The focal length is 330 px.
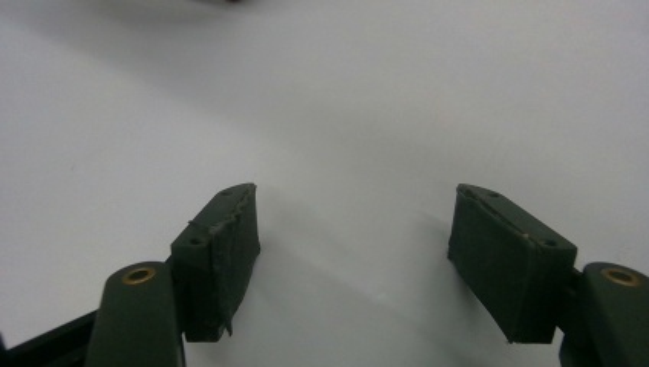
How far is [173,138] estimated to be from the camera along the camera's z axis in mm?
130

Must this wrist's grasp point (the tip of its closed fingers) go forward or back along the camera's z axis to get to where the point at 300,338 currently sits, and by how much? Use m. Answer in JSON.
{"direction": "back", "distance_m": 0.017}

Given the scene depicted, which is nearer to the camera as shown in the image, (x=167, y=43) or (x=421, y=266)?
(x=421, y=266)

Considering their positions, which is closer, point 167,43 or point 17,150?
point 17,150

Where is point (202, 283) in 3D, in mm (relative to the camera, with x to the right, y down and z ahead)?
(-24, 20, 65)

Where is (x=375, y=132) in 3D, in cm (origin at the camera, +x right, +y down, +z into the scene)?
(2.1, -2.0, 13.2)

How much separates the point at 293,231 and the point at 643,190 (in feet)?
0.415

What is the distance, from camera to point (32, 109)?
0.455 ft

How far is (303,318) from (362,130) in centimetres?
7.3

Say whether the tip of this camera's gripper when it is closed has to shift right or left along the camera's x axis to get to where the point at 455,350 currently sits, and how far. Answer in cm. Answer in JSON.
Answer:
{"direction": "right", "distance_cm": 2.8}

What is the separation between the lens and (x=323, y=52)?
156 mm

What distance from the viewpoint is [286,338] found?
9.5 cm

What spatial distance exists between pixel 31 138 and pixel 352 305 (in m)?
0.139

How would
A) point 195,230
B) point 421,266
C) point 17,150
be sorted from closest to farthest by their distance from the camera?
point 195,230 → point 421,266 → point 17,150

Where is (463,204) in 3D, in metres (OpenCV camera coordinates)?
(0.036, 0.005, 0.086)

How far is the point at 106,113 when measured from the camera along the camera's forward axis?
0.137 meters

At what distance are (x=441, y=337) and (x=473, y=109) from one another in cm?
9.1

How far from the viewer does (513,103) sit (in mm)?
140

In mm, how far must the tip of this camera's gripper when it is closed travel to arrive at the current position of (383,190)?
15

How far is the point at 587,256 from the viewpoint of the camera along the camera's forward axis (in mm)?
108

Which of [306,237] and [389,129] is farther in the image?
[389,129]

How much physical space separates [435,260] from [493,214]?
0.122ft

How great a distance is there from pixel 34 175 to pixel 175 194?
55 mm

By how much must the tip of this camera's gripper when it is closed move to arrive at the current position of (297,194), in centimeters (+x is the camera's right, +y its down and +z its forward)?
(-1.8, -0.2, 0.6)

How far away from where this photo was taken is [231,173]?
122mm

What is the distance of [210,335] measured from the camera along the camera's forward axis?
67 mm

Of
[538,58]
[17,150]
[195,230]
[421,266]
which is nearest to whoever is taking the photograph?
[195,230]
